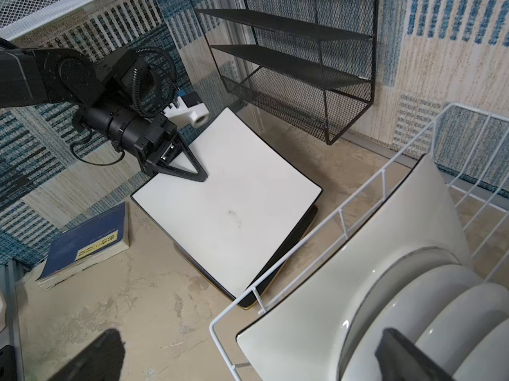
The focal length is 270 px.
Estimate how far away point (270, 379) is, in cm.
17.9
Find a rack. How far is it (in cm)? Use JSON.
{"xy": [308, 15], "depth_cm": 51.2}
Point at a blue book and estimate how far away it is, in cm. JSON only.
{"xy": [97, 240], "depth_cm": 55.8}
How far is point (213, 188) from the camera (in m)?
0.422
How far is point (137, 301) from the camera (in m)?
0.461
